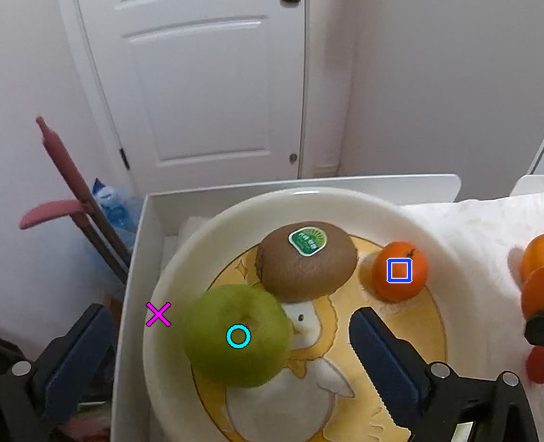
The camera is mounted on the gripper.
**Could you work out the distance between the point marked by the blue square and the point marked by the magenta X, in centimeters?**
13.9 centimeters

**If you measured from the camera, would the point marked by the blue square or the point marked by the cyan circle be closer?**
The point marked by the cyan circle

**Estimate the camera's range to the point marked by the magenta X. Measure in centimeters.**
13.4 centimeters

